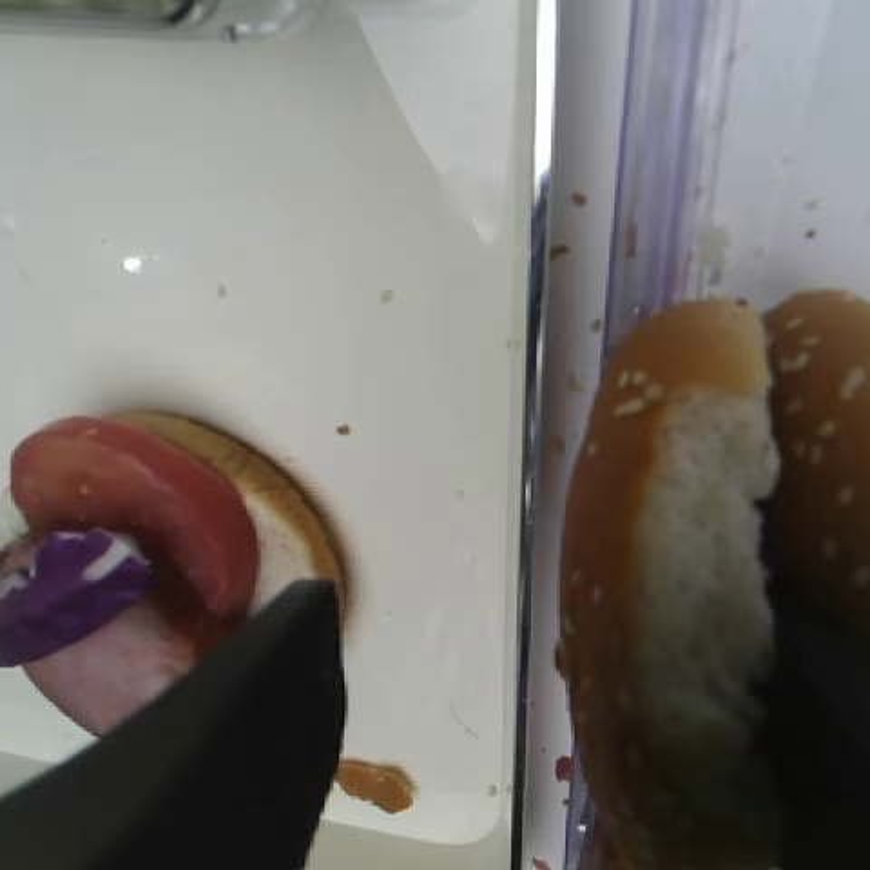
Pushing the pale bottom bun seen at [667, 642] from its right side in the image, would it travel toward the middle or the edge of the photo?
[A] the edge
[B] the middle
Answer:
B
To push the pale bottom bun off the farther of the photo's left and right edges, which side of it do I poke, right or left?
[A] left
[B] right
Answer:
B
